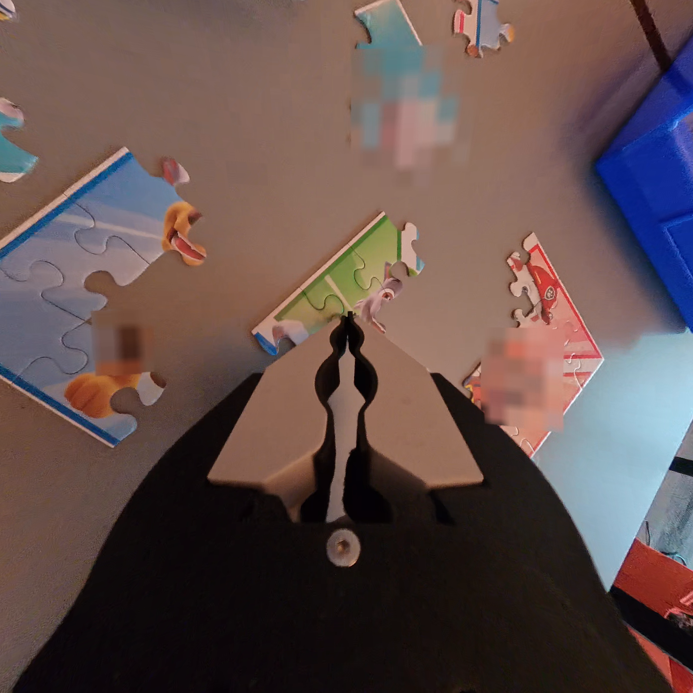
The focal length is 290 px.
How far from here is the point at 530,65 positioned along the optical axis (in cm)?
20.1

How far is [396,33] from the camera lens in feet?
0.546

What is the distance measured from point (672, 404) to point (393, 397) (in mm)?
327

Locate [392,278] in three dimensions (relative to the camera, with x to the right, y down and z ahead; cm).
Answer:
(2.6, -3.9, 16.7)

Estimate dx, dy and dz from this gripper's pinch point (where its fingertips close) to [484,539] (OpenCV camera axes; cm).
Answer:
(2.4, 4.9, -10.1)

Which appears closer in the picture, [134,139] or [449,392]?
[449,392]

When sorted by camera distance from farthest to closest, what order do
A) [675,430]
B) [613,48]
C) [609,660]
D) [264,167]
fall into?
[675,430] > [613,48] > [264,167] > [609,660]

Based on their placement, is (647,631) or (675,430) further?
(647,631)

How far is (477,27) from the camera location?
186 mm

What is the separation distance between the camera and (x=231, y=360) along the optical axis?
0.138m

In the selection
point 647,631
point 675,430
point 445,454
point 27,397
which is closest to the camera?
point 445,454

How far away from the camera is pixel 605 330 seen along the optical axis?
22.8 cm

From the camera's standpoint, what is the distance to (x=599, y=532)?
0.225 meters

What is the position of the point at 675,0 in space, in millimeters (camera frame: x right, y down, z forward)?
(295, -309, 260)

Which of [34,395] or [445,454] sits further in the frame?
[34,395]

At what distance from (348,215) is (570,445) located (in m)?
0.225

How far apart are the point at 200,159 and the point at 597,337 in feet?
0.943

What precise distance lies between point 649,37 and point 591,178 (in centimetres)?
15.3

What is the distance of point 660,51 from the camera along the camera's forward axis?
0.827ft

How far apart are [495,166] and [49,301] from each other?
0.250m

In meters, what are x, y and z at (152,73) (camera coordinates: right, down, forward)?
(-0.084, -0.119, 0.126)

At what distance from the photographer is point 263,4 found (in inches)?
5.59

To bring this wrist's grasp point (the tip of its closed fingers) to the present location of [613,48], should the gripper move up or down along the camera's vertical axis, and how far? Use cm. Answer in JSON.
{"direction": "up", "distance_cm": 22.2}

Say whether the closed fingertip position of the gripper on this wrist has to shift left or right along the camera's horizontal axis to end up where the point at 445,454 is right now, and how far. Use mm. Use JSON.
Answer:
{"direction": "right", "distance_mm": 23}

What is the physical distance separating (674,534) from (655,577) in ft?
1.998

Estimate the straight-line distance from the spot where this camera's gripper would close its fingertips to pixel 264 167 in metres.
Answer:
0.084

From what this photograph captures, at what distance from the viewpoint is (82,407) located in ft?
0.388
